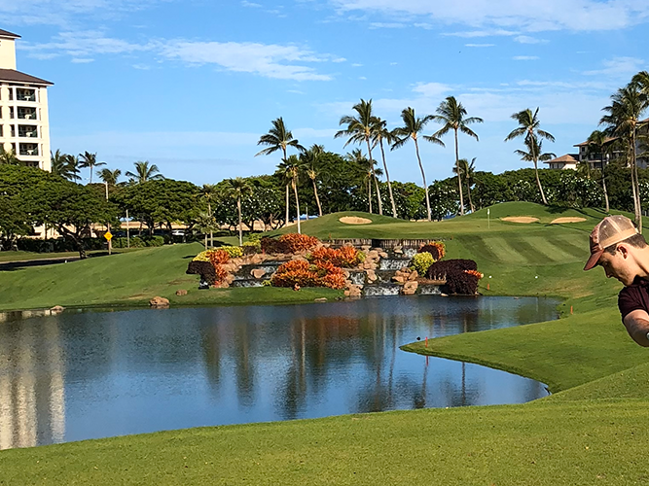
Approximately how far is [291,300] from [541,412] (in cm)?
4386

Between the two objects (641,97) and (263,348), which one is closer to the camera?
(263,348)

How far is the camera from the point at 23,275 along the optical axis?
72.0 m

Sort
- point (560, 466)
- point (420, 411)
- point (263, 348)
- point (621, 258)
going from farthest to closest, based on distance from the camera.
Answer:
point (263, 348)
point (420, 411)
point (560, 466)
point (621, 258)

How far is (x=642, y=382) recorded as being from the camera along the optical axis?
2134 centimetres

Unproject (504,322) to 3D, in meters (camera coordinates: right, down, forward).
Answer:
(10.11, 4.46, 46.29)

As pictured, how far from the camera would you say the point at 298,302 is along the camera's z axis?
59.4 meters

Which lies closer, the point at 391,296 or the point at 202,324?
the point at 202,324

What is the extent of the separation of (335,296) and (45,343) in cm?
2396

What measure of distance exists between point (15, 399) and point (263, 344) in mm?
13498

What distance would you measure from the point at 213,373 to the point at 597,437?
2208 cm

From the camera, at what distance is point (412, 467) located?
490 inches

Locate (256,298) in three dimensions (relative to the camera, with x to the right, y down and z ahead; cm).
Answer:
(-499, 410, 6022)

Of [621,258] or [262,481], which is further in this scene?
[262,481]

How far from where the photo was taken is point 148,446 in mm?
16165

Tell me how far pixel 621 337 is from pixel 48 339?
29.2 meters

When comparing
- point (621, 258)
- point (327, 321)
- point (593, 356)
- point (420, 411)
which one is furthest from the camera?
point (327, 321)

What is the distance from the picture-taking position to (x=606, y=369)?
91.5 feet

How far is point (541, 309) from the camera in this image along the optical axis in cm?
5178

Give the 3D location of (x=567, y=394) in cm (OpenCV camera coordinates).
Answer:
(668, 416, 2264)

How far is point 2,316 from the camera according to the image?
5536 centimetres

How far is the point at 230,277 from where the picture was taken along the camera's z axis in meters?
66.1

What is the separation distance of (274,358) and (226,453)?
72.8ft
